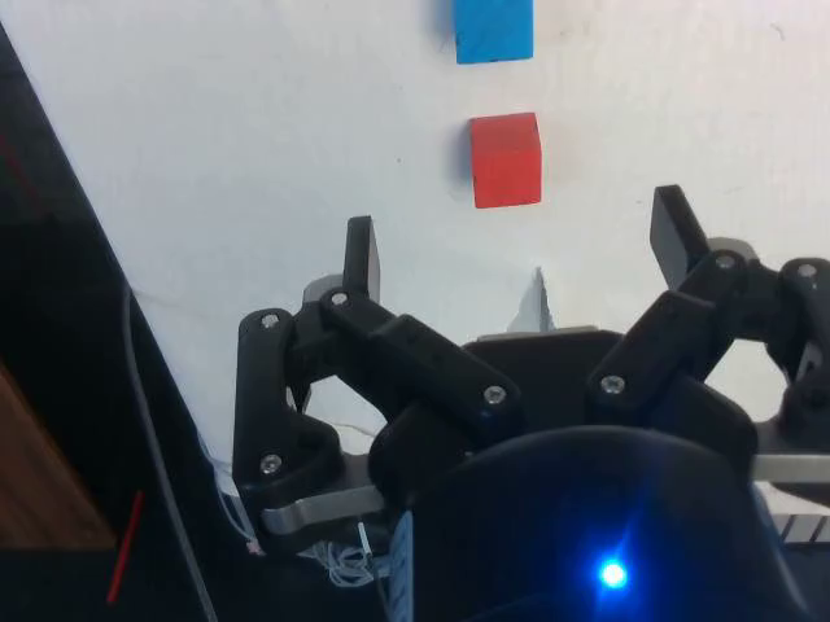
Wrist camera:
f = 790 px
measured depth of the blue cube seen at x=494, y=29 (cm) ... 49
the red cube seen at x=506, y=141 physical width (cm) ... 5
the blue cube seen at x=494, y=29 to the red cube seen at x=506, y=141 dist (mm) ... 94
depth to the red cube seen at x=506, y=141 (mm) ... 566
